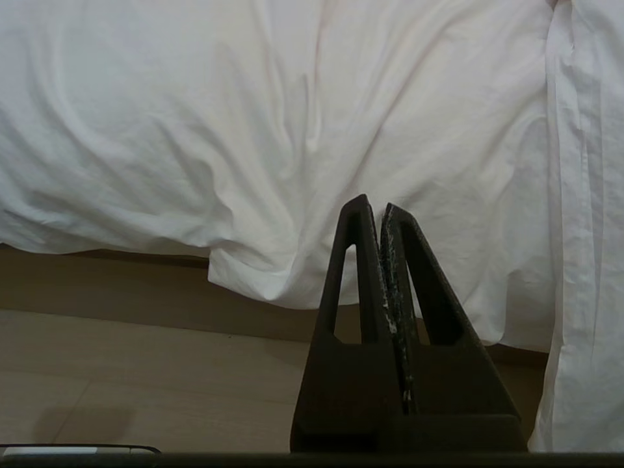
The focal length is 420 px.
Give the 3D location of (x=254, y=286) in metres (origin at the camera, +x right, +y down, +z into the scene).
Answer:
(-0.059, 0.055, 0.448)

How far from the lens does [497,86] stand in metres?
0.38

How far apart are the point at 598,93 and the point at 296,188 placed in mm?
291

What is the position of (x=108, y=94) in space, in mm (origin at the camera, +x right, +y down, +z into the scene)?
(-203, -139, 441)

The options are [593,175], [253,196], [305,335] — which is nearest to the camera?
[593,175]

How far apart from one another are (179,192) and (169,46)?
149mm

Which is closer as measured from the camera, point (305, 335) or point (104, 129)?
point (104, 129)

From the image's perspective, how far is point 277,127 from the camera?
0.43m

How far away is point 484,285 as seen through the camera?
417mm

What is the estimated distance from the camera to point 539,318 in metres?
0.44

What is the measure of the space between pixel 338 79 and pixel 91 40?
0.27m

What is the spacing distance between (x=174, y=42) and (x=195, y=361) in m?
0.61

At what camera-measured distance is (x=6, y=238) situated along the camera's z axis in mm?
587

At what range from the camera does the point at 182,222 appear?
466 mm

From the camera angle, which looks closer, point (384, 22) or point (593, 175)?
point (593, 175)

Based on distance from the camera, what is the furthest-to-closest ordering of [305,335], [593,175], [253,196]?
1. [305,335]
2. [253,196]
3. [593,175]

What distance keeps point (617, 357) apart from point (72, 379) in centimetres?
89.2

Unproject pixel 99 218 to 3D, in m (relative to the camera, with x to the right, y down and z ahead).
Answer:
(-0.232, -0.017, 0.484)

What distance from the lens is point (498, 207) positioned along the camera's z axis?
38.9cm

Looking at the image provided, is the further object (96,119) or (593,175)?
(96,119)

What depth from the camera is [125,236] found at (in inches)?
19.77

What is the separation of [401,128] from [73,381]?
79.5 centimetres

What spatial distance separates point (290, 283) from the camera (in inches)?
17.02
